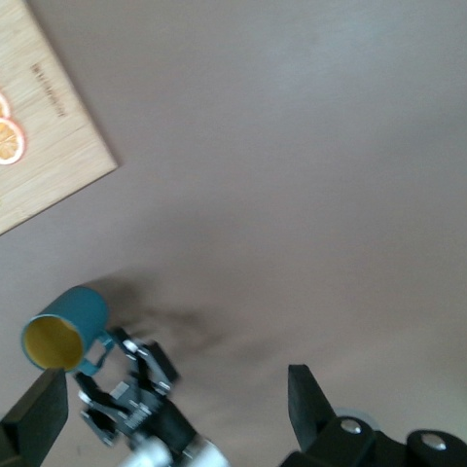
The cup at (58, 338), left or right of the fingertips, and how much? 17.9 cm to the left
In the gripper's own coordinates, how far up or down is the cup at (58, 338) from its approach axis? 11.7 cm down
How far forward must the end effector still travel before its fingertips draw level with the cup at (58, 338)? Approximately 32.8 cm
